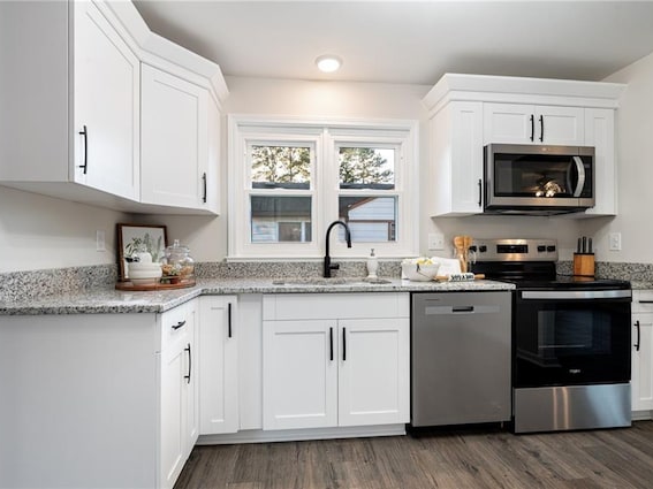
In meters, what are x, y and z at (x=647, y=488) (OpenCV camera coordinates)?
(1.50, 1.14, 1.66)

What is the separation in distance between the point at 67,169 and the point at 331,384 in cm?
163

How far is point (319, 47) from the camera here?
85.4 inches

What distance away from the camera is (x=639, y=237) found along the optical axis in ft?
7.86

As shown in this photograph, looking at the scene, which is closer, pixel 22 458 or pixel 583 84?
pixel 22 458

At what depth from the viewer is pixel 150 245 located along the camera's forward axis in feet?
7.68

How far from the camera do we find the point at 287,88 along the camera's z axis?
256cm

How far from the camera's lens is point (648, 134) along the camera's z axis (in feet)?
7.70

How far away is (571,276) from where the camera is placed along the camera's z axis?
2.63m

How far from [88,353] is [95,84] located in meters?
1.09

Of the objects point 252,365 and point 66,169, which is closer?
point 66,169

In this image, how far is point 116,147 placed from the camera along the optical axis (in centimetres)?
159

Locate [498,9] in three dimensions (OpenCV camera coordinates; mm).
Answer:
(905, -1243, 1864)

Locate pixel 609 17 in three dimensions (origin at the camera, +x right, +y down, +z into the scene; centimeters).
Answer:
(156, -125, 196)

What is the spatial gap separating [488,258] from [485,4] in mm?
1642

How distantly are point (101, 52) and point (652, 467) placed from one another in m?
3.29

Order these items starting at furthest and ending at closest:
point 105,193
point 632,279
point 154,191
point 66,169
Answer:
1. point 632,279
2. point 154,191
3. point 105,193
4. point 66,169

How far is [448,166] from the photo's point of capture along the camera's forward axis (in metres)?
2.43

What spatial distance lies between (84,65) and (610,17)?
2.65 meters

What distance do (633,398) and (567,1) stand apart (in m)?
2.36

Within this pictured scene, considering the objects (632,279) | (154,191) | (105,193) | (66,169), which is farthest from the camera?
(632,279)

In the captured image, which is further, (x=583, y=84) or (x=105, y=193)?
(x=583, y=84)

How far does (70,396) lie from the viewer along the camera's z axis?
1310 millimetres
